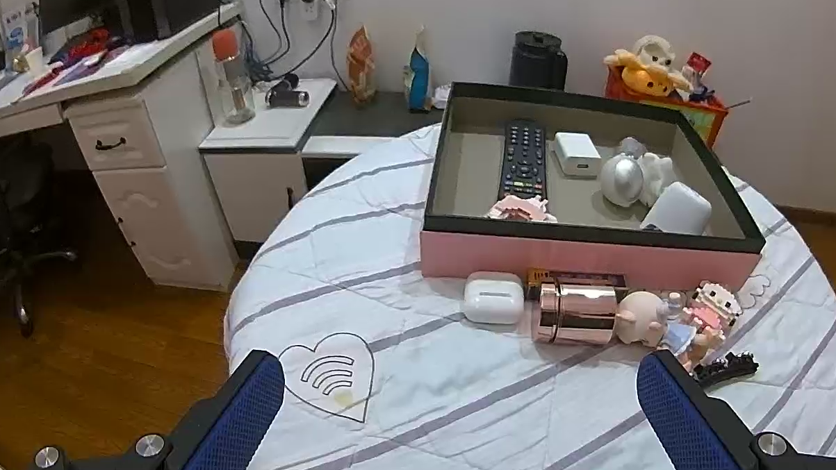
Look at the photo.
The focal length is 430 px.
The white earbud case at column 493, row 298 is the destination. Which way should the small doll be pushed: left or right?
left
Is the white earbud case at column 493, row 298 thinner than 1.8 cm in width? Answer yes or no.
no
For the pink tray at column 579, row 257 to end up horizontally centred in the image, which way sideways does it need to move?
left
